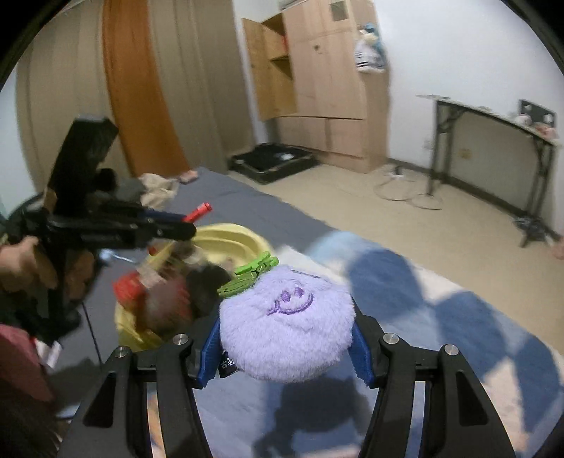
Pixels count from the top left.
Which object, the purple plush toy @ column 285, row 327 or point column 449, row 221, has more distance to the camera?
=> point column 449, row 221
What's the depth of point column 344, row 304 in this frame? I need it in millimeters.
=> approx. 101 millimeters
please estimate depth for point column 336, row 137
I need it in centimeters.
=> approx. 171 centimeters
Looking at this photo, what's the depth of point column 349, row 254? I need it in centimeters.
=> approx. 33 centimeters
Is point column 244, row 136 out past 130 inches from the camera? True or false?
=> false
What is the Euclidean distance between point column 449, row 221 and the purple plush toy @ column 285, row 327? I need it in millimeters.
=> approx. 1418 millimeters
